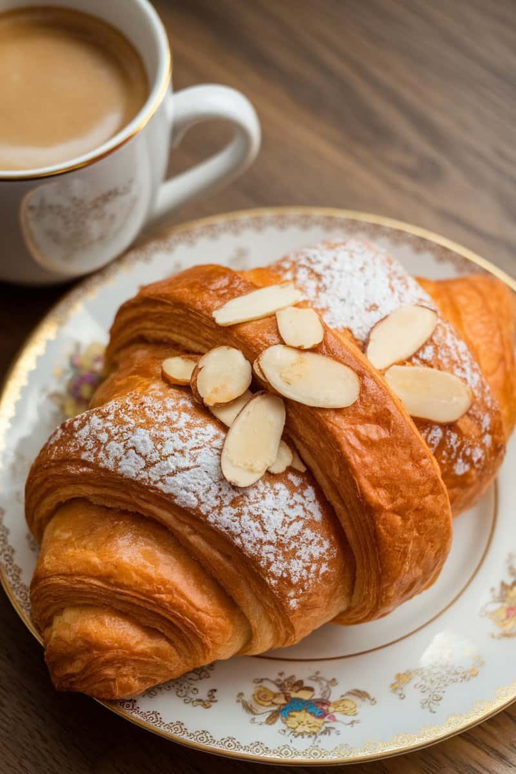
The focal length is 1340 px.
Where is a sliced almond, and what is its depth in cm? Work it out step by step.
Location: (309, 377)
Edge pixels: (258, 359), (357, 395)
Apparent span = √((357 - 258)² + (395 - 359)²) = 105 px
Actual span ≈ 2.2 cm
Distance from the camera = focal length · actual span / apparent span = 1340 · 2.2 / 105 = 28.1 cm
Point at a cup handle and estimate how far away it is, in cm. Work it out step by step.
Location: (220, 162)
Edge pixels: (156, 219), (233, 89)
Apparent span = √((233 - 156)² + (219 - 89)²) = 151 px
Actual span ≈ 4.1 cm
Distance from the camera = focal length · actual span / apparent span = 1340 · 4.1 / 151 = 36.4 cm
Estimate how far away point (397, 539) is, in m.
0.28
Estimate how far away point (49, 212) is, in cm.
33.2
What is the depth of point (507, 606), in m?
0.32
